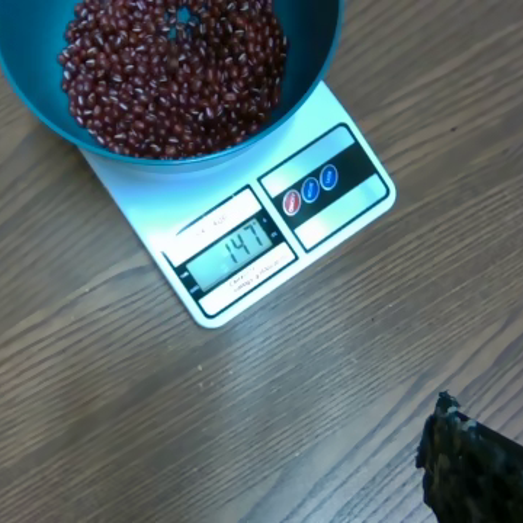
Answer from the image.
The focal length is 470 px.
* **the white scale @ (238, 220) approach-axis distance ahead of gripper:** 0.201 m.
* **the white scale sideways distance from gripper:** 0.022 m right.
* **the blue bowl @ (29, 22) z-depth:** 0.246 m.
* **Own-frame vertical gripper shift toward the blue bowl:** Up.
* **lateral correction for the blue bowl:** Left.
